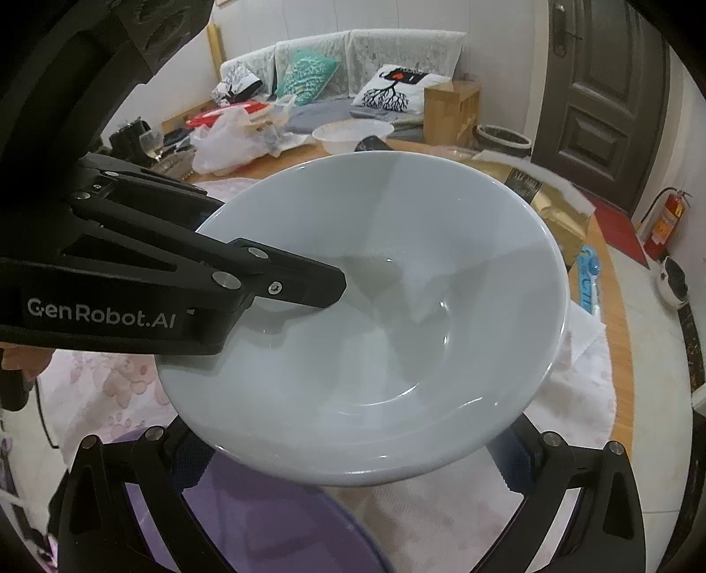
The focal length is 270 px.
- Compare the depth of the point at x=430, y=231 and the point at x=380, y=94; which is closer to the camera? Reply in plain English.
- The point at x=430, y=231 sits closer.
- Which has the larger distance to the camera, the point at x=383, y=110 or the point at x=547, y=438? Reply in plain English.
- The point at x=383, y=110 is further away.
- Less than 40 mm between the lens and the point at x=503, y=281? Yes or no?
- No
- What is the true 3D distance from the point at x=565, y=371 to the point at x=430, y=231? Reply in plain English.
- It's about 149 mm.
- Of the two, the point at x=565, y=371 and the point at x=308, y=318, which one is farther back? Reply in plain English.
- The point at x=565, y=371 is further away.
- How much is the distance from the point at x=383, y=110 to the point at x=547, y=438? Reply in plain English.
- Roughly 1328 mm.
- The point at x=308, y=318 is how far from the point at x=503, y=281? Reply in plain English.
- 82 mm
